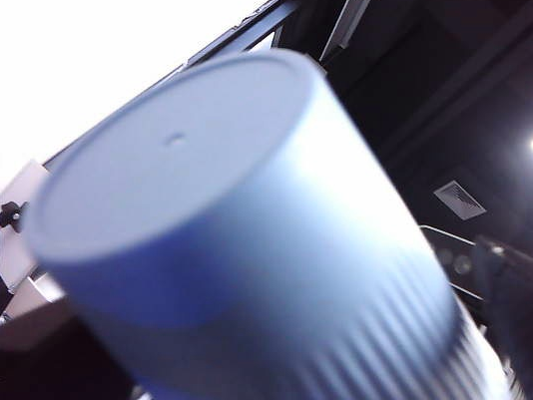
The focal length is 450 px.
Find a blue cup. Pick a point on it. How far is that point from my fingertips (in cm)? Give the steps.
Where the fingertips would meet: pixel (324, 252), depth ~ 13.3 cm
Blue cup: pixel (249, 251), depth ~ 6.8 cm
Forward = object depth - fingertip depth = 6.8 - 13.3 = -6.5 cm
Right of the fingertips ~ -1.1 cm
Down from the fingertips ~ -1.3 cm
Distance = sqrt(forward**2 + right**2 + down**2) = sqrt((-6.5)**2 + (-1.1)**2 + (-1.3)**2) = 6.7 cm
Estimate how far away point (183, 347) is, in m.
0.073
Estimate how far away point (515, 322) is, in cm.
9.6
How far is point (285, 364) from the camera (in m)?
0.074
